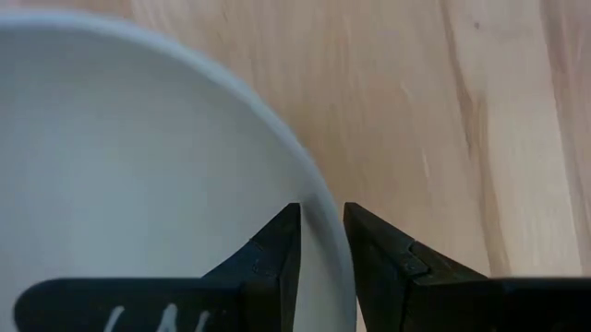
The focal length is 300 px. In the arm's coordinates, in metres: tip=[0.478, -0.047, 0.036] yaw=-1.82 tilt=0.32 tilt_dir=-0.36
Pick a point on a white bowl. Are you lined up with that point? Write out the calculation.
White bowl: pixel (154, 164)
Going straight down, the gripper lands at: (315, 205)
Offset right in the image ≈ -0.072 m
Offset up in the image ≈ 0.020 m
Image right, in the arm's axes = (cos(yaw), sin(yaw)) = (cos(-1.82), sin(-1.82)) = (-0.247, -0.969)
Image up, in the arm's axes = (-sin(yaw), cos(yaw)) = (0.969, -0.247)
Move = offset right × image right + offset up × image up = -0.072 × (-0.247, -0.969) + 0.020 × (0.969, -0.247) = (0.037, 0.065) m
Target = tip + move = (0.478, -0.047) + (0.037, 0.065) = (0.515, 0.018) m
Distance to move = √(0.037² + 0.065²) = 0.075 m
Lined up (within 0.02 m)? 0.075 ≥ 0.02, so no
